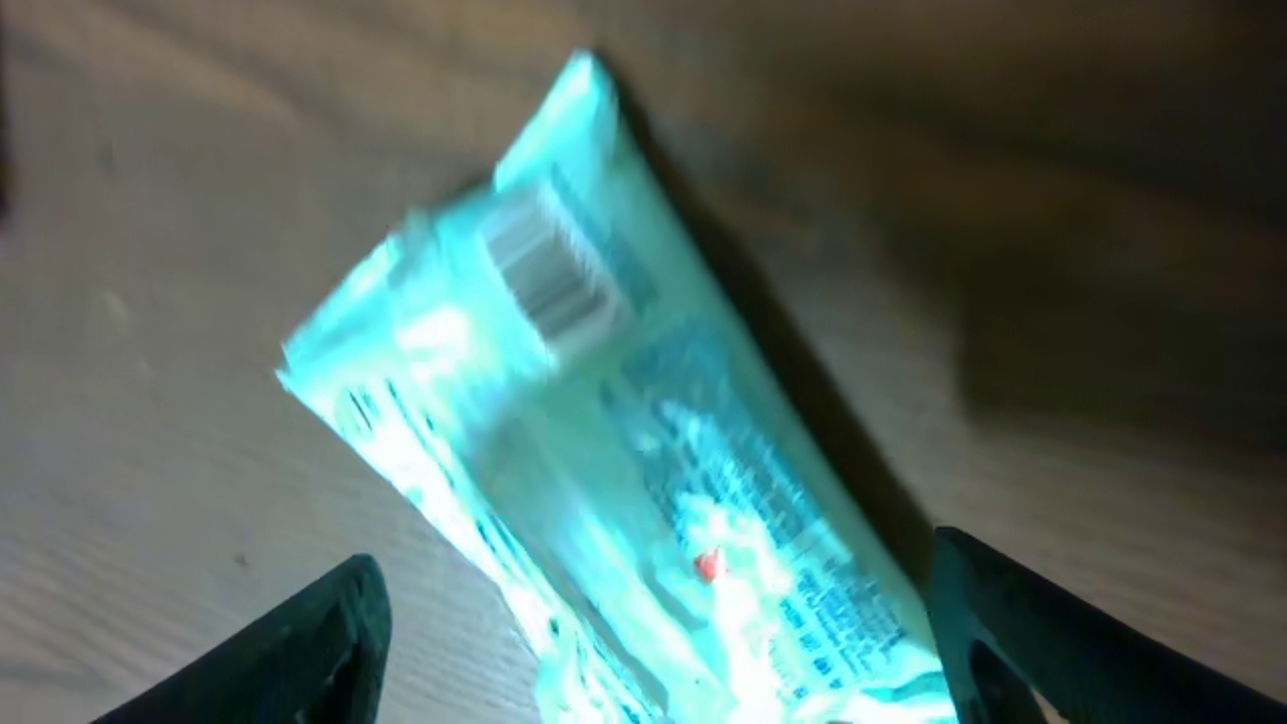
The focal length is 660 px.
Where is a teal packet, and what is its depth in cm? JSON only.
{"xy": [525, 358], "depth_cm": 10.7}
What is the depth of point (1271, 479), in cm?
10.7
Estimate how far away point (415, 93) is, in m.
0.129
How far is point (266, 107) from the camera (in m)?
0.138
